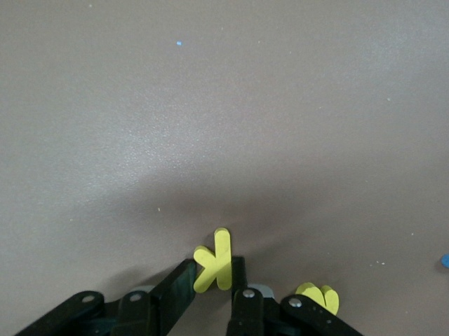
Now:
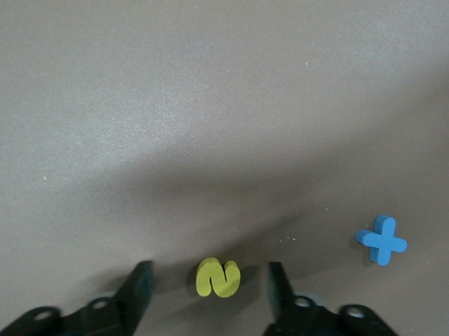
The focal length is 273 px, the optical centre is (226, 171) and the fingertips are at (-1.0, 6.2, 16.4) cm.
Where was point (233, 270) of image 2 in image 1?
[332, 295]
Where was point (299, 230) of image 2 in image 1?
[388, 254]
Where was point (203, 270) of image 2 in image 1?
[305, 294]
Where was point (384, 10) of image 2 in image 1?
out of view
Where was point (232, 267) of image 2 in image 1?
[331, 291]
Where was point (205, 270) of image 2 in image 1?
[307, 294]
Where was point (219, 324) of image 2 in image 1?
out of view
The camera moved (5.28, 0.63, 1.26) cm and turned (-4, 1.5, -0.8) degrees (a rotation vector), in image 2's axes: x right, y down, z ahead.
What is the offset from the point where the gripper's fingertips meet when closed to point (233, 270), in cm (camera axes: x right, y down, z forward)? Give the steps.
Same point in image 1: (332, 295)
Lens distortion: small
With the camera's turn undone = (332, 295) rotated by (4, -1.5, 0.8) degrees = (319, 273)
Shift in x = 319 − 233 = 86 px
Pixels from centre = 319 − 226 = 93 px
Depth = (focal length × move right − pixels from centre × move ahead) ÷ shift = (273 × 5.28 − 93 × 1.26) ÷ 86 = (1441.44 − 117.18) ÷ 86 = 1324.26 ÷ 86 = 15.4 cm
Right of the camera = (x − centre x) × depth ÷ focal length = (233 − 226) × 15.4 ÷ 273 = 0.4 cm
Down from the camera = (y − centre y) × depth ÷ focal length = (270 − 171) × 15.4 ÷ 273 = 5.6 cm
From the fingertips = (right, down, depth) − fingertips = (0.4, 5.6, 15.4) − (-1.0, 6.2, 16.4) = (1.4, -0.6, -1.0) cm
Between the fingers? yes
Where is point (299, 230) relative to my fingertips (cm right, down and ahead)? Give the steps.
Same point in image 1: (388, 254)
Lens distortion: small
With the camera's turn undone = (388, 254) rotated by (4, -1.5, 0.8) degrees = (375, 235)
Shift in x = 375 − 299 = 76 px
Pixels from centre = 375 − 226 = 149 px
Depth = (focal length × move right − pixels from centre × move ahead) ÷ shift = (273 × 5.28 − 149 × 1.26) ÷ 76 = (1441.44 − 187.74) ÷ 76 = 1253.7 ÷ 76 = 16.5 cm
Right of the camera = (x − centre x) × depth ÷ focal length = (299 − 226) × 16.5 ÷ 273 = 4.4 cm
Down from the camera = (y − centre y) × depth ÷ focal length = (230 − 171) × 16.5 ÷ 273 = 3.6 cm
From the fingertips = (right, down, depth) − fingertips = (4.4, 3.6, 16.5) − (-1.0, 6.2, 16.4) = (5.4, -2.6, 0.1) cm
Between the fingers? no
